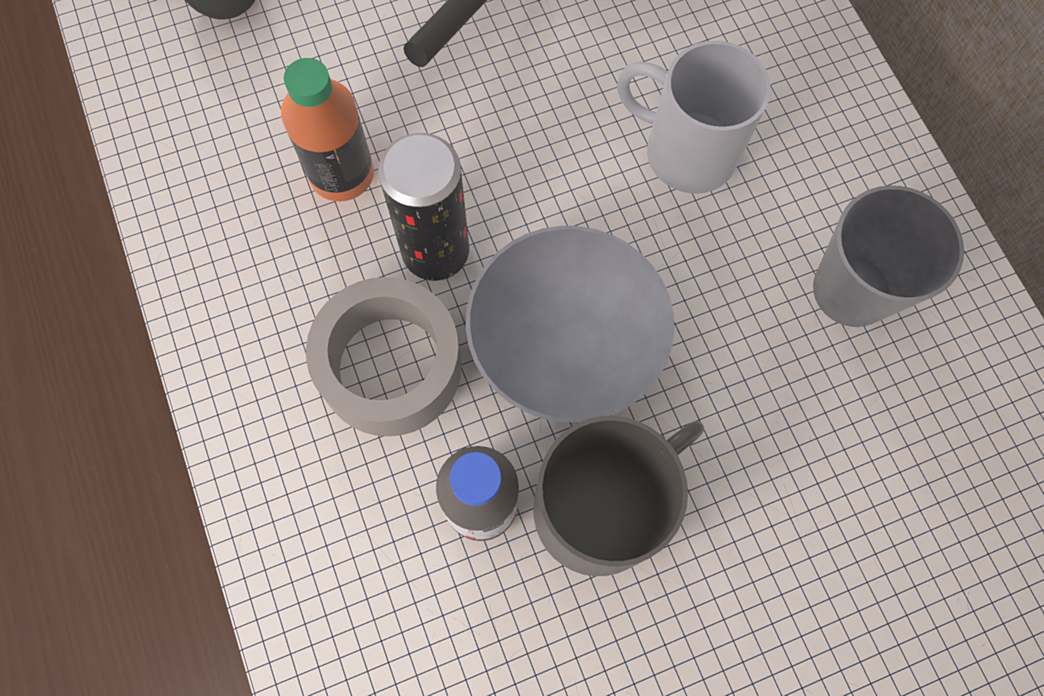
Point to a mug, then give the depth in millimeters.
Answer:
(611, 494), 631 millimeters

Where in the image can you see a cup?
(887, 256)

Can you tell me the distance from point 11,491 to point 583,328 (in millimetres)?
1032

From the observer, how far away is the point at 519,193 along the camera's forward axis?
708 mm

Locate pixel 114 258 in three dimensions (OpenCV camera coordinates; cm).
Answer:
(-64.8, -14.2, 140.5)

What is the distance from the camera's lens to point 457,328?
26.46 inches

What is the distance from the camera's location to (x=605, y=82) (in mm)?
740

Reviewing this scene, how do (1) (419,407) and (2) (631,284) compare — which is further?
(2) (631,284)

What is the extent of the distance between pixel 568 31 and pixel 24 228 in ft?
3.520

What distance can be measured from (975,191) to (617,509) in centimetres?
50.0

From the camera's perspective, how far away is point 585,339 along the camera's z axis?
2.187 feet

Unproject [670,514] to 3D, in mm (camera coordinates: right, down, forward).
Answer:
(96, 108, 572)

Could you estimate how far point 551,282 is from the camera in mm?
674

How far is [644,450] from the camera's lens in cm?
58.8

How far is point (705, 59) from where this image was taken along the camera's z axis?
2.160 ft

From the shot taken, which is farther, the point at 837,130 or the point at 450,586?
the point at 837,130

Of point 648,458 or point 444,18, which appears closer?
point 648,458

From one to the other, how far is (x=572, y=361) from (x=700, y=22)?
32.8cm

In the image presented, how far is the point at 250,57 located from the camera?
743mm
